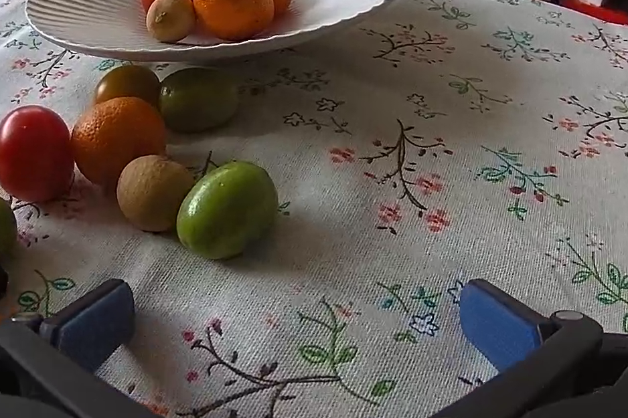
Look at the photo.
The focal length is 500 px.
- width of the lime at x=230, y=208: 3.4 cm.
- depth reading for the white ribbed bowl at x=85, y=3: 25.7 cm.
